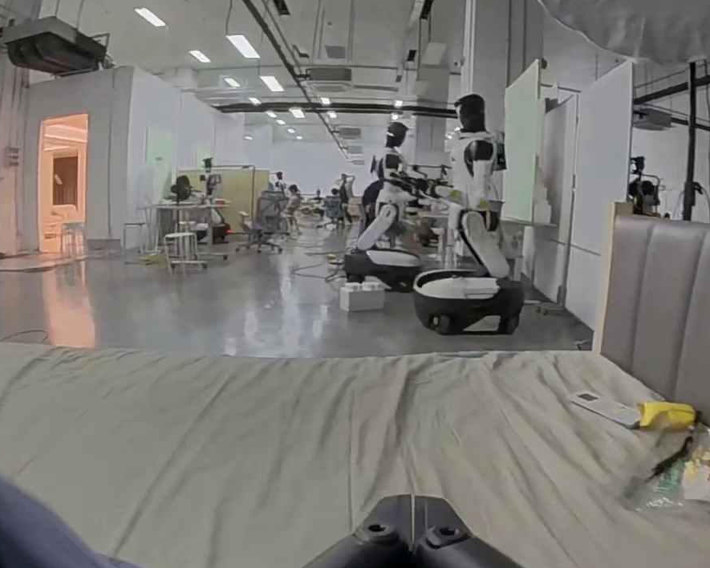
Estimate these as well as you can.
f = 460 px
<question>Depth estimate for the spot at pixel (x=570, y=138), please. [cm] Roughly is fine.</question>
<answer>319 cm</answer>
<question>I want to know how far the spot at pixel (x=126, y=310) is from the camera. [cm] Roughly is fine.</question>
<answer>352 cm</answer>
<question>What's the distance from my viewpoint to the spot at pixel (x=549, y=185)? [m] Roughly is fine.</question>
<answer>3.67 m</answer>
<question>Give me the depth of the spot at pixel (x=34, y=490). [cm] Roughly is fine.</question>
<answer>46 cm</answer>
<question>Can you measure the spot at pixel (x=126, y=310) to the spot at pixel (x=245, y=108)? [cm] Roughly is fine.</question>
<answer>458 cm</answer>
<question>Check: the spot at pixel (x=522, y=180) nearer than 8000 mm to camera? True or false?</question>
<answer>true</answer>
